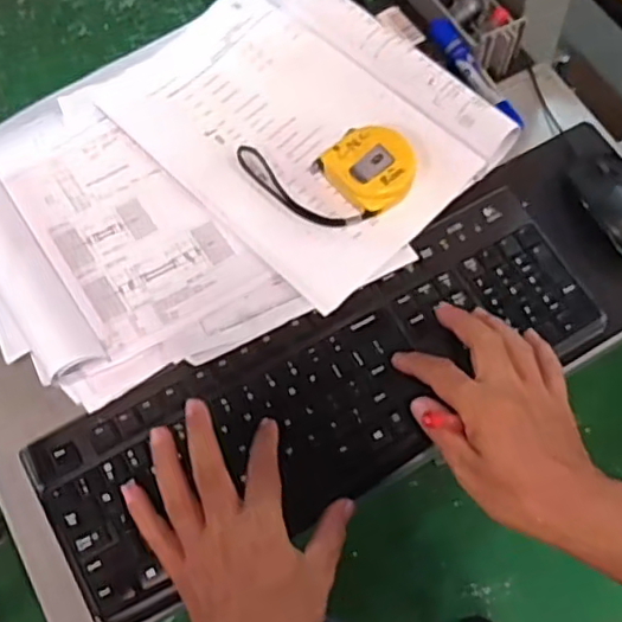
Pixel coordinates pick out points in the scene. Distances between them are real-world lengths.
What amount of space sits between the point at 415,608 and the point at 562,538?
1.19 metres

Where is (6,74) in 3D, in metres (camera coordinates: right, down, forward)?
(-0.910, -0.708, 2.200)

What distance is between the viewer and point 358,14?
0.68 m

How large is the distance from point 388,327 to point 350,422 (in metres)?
0.08

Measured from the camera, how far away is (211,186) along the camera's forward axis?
24.63 inches

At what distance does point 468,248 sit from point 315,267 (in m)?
0.13

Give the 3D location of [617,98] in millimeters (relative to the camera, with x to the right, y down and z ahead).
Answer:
(698, -483, 1644)

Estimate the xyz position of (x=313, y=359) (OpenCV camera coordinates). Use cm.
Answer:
(0.2, 3.8, 56.6)

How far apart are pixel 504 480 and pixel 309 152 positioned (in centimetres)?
33.0

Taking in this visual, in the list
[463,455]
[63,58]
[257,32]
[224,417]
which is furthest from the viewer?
[63,58]

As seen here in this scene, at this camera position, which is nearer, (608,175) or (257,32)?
(608,175)

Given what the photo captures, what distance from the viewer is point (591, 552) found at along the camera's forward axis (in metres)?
0.44

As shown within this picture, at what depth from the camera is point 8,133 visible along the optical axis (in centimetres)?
67.6

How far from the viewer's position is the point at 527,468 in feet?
1.52

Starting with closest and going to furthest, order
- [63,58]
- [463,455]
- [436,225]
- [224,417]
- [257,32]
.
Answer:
1. [463,455]
2. [224,417]
3. [436,225]
4. [257,32]
5. [63,58]

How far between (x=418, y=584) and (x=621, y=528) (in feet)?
3.91

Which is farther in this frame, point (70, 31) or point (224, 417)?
point (70, 31)

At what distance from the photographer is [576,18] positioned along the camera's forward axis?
153.2 cm

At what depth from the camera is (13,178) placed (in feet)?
2.11

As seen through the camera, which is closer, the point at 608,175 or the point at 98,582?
the point at 98,582

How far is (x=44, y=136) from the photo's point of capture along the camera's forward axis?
66.8 centimetres

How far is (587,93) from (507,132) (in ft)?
4.00

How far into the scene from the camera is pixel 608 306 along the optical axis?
60.2cm
